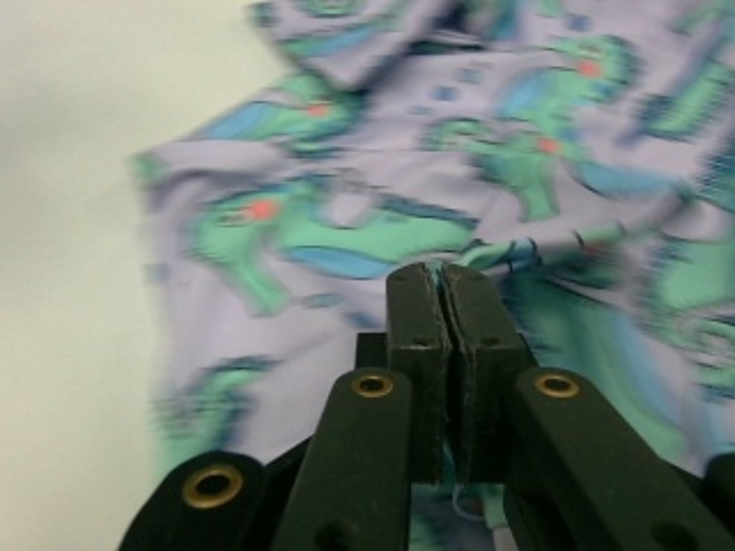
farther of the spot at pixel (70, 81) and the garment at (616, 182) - the spot at pixel (70, 81)
